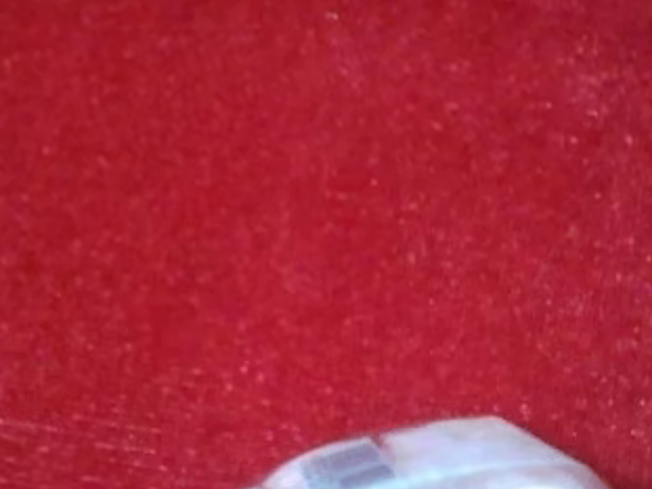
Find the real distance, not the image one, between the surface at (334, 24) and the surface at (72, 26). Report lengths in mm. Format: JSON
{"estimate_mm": 34}
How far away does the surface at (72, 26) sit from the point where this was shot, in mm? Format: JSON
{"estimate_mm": 166}
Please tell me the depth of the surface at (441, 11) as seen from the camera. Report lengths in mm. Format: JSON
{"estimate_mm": 168}
